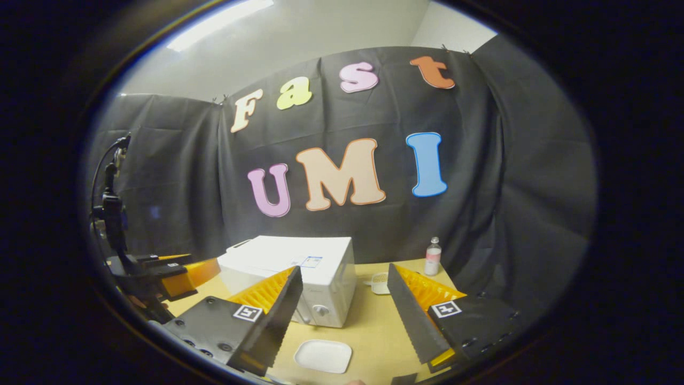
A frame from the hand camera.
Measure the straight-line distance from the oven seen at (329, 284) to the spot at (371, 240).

Around 17.3 in

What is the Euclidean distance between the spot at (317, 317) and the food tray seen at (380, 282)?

Around 12.5 in

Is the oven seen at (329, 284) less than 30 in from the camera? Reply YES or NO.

YES

